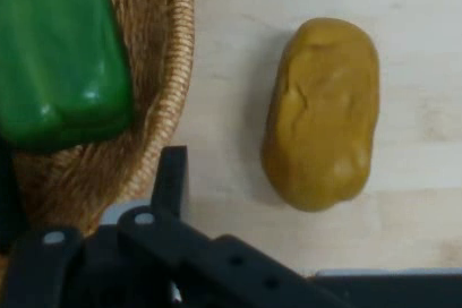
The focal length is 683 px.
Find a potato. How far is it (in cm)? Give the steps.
Location: (322, 111)
Opposite edges: (308, 211), (337, 20)
Apparent size = √((337 - 308)² + (211 - 20)²) = 193 px
Real size ≈ 9.2 cm
Depth = focal length · real size / apparent size = 683 · 9.2 / 193 = 32.6 cm
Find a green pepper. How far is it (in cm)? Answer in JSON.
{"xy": [50, 51], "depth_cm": 29.2}
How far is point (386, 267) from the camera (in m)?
0.343
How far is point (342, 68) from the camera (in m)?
0.317
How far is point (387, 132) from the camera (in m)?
0.363
